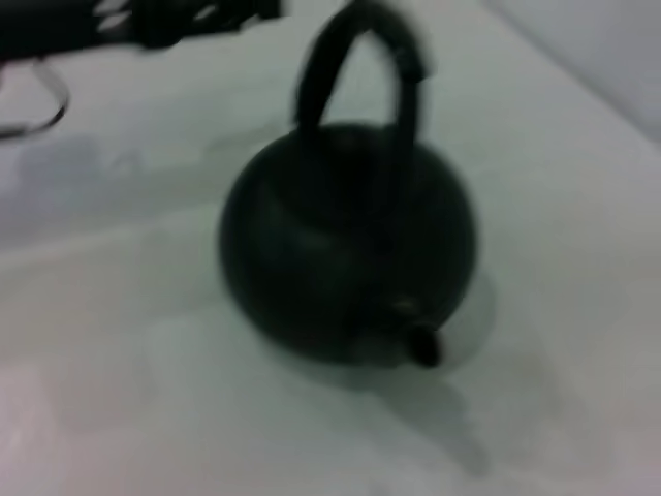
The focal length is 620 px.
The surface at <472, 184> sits 0.438 m from the camera.
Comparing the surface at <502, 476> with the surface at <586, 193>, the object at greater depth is the surface at <586, 193>.
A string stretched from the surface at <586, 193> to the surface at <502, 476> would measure 0.224 m.
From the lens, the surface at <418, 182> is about 0.301 m away.
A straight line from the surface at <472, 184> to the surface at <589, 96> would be 0.157 m long.
